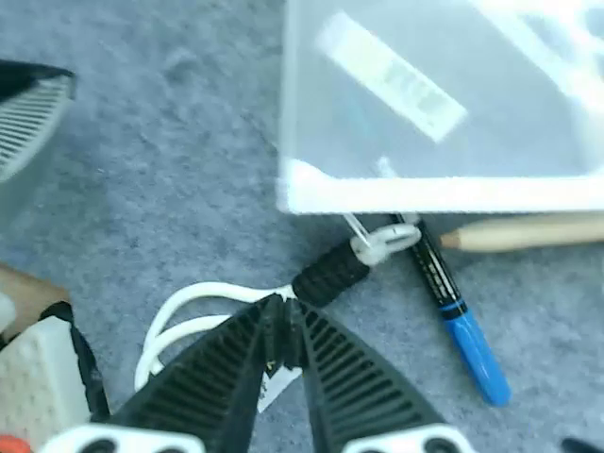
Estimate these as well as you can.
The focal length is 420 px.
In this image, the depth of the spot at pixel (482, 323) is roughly 0.169 m.
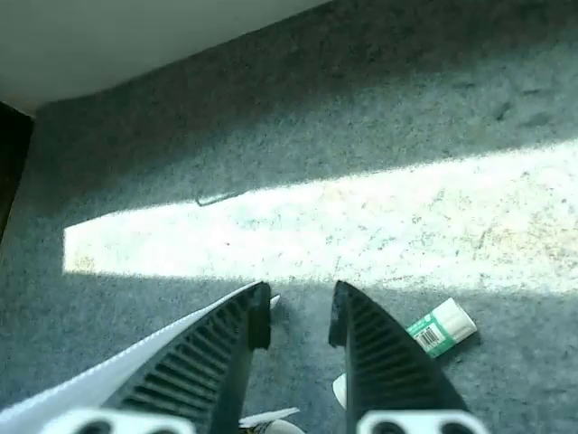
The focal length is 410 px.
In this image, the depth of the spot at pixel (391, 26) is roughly 0.297 m.
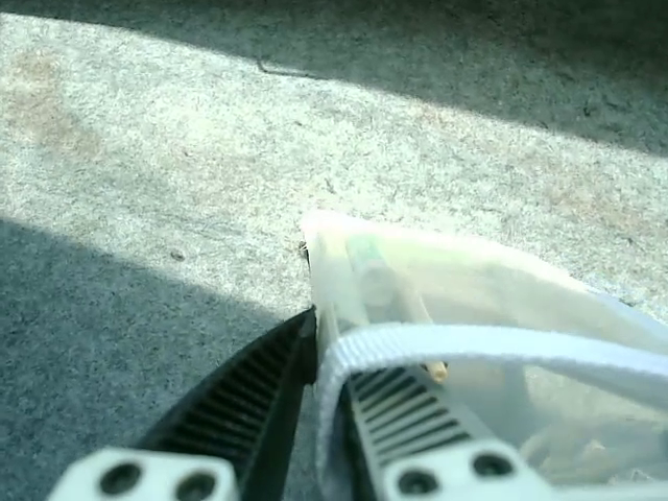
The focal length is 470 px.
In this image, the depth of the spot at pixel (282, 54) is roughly 0.357 m.
